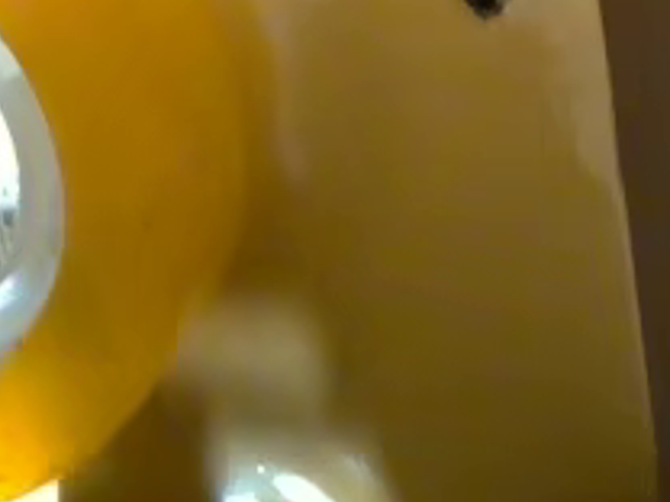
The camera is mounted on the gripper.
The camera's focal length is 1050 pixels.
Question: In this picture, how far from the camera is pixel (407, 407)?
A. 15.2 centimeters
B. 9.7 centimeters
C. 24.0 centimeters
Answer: B.

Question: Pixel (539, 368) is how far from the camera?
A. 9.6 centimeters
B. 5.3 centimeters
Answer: A.

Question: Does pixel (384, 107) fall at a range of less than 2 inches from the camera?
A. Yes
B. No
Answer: B.

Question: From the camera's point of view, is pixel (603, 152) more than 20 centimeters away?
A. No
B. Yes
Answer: A.

